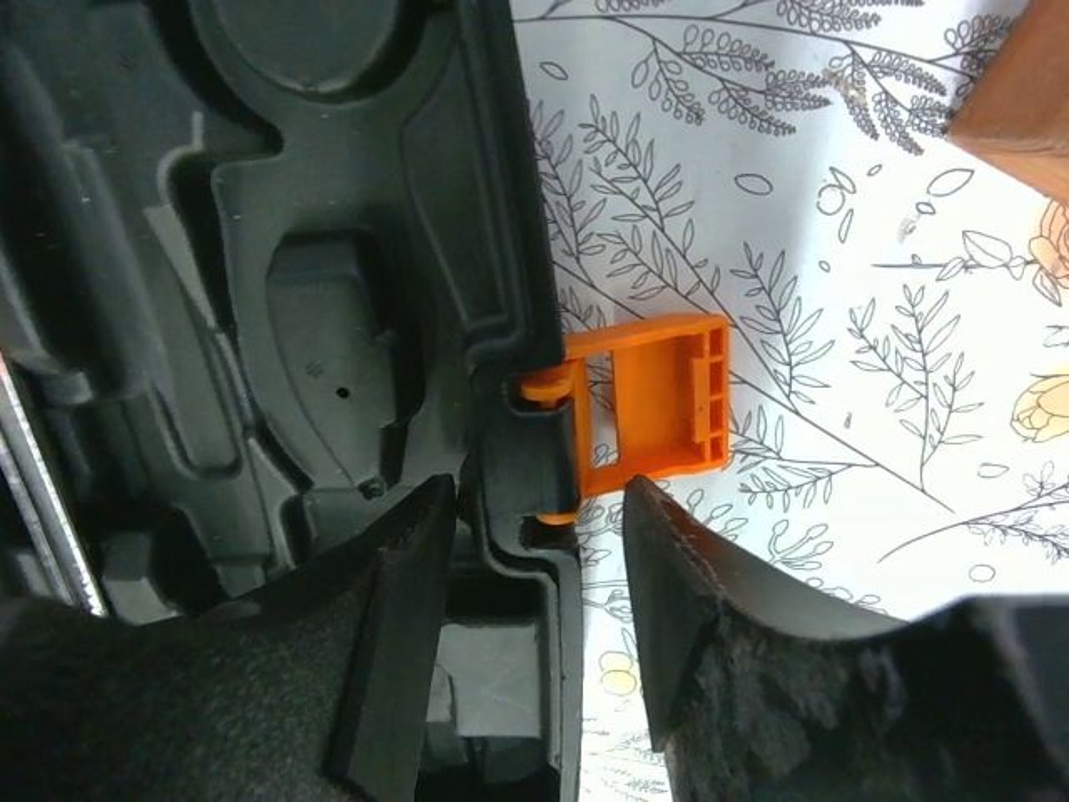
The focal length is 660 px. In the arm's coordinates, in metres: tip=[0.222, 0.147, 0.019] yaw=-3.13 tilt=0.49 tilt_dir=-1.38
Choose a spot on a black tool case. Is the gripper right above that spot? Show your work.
Black tool case: pixel (279, 296)
Spot straight below the gripper: (537, 490)
Gap right in the picture ≈ -0.053 m
Gap up in the picture ≈ 0.044 m
Picture right, in the arm's axes = (cos(yaw), sin(yaw)) = (cos(-3.13), sin(-3.13)) = (-1.000, -0.012)
Picture up, in the arm's axes = (-sin(yaw), cos(yaw)) = (0.012, -1.000)
Move = gap right × picture right + gap up × picture up = -0.053 × (-1.000, -0.012) + 0.044 × (0.012, -1.000) = (0.054, -0.043) m
New position = tip + move = (0.222, 0.147) + (0.054, -0.043) = (0.276, 0.104) m
Distance to move = √(0.054² + (-0.043)²) = 0.069 m
Lined up (within 0.02 m)? 0.069 ≥ 0.02, so no
